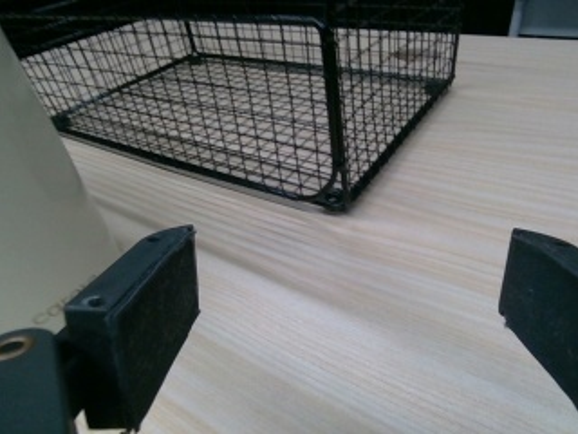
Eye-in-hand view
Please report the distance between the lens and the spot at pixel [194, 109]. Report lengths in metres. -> 0.376 meters.
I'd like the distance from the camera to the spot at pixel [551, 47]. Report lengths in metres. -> 0.386 meters.
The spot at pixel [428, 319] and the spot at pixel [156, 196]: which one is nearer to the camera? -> The spot at pixel [428, 319].
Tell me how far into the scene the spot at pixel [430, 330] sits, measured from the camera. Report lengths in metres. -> 0.160 meters.
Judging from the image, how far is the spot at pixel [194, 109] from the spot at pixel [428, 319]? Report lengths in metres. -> 0.296 meters.
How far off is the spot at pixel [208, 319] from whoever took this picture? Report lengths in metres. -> 0.181 meters.
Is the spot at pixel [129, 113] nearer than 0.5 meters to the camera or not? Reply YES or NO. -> YES.
